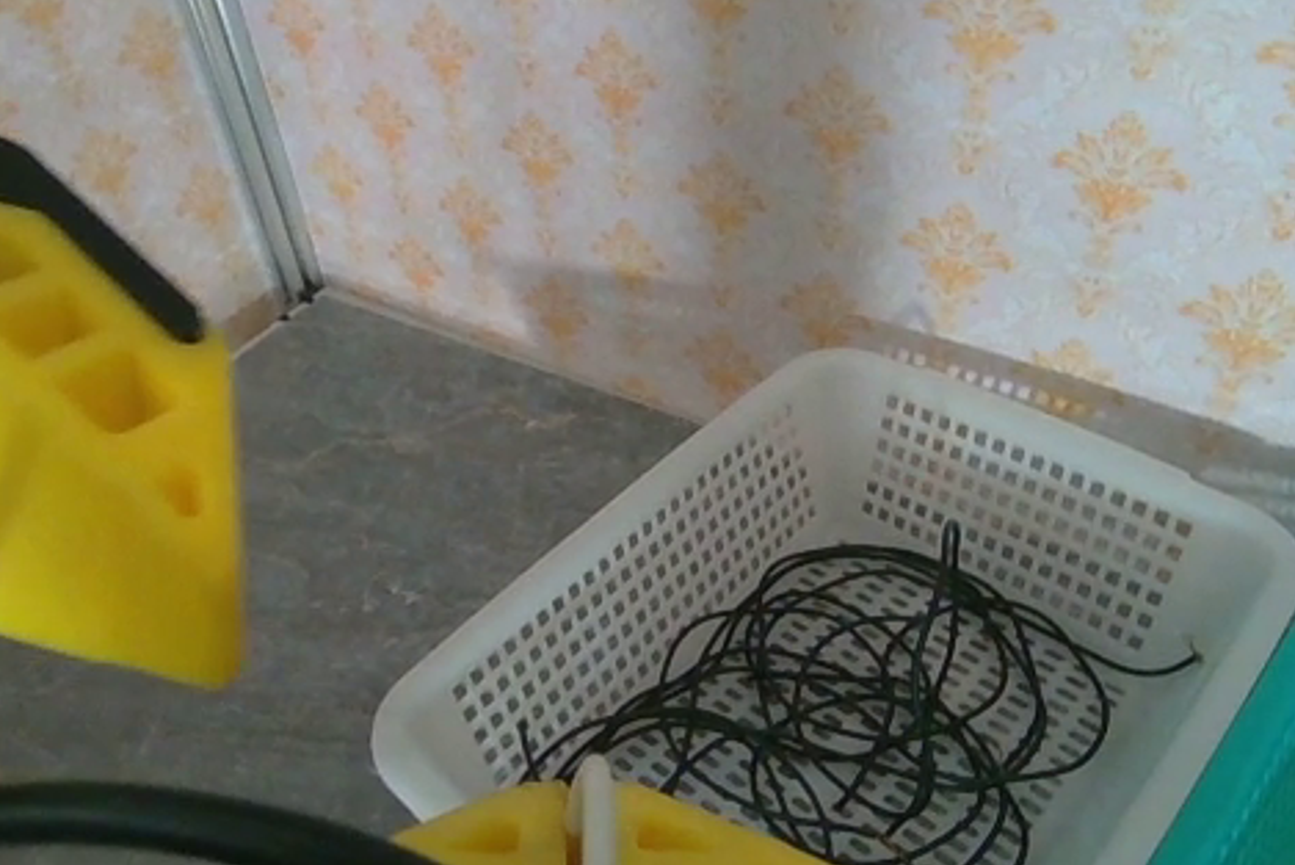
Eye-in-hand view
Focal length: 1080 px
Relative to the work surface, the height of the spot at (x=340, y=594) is 0 cm.
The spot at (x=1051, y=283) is 15 cm above the work surface.
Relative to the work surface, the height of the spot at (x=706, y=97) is 22 cm.
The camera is 48 cm above the work surface.
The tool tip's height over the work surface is 39 cm.
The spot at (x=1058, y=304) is 14 cm above the work surface.
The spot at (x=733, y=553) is 4 cm above the work surface.
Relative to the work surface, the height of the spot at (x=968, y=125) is 23 cm.
